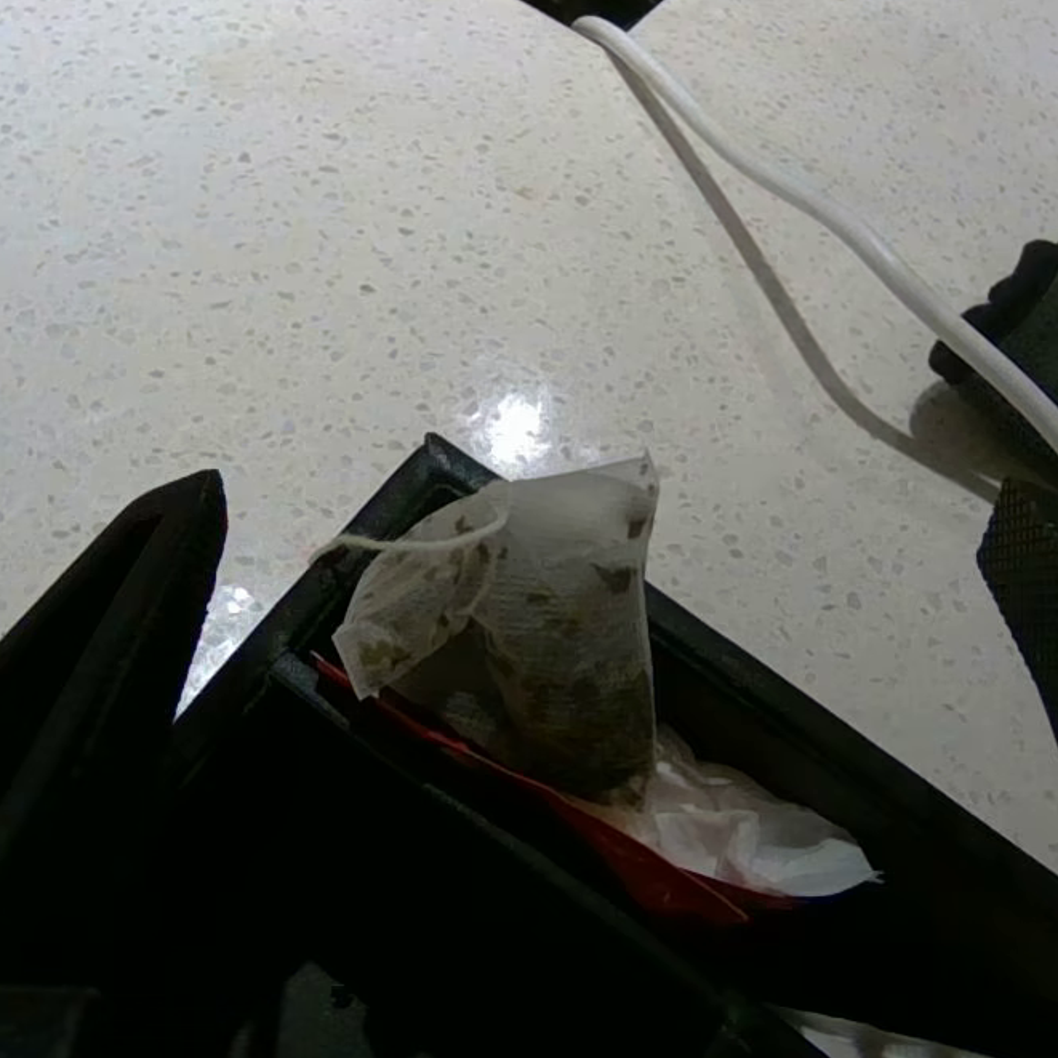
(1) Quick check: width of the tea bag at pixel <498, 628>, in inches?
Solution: Approx. 1.5 in.
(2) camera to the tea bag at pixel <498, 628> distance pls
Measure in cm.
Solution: Approx. 12.7 cm.
